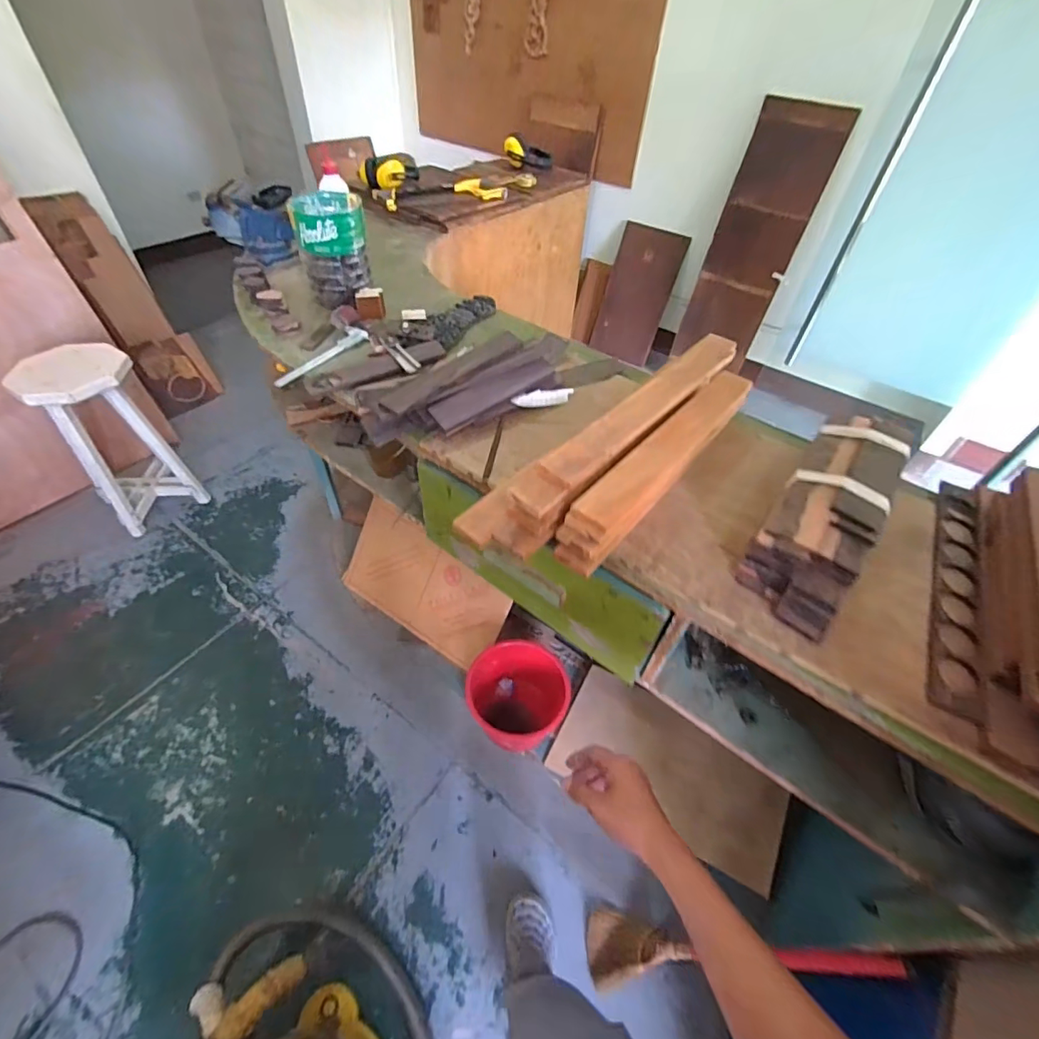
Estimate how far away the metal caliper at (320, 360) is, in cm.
95.5
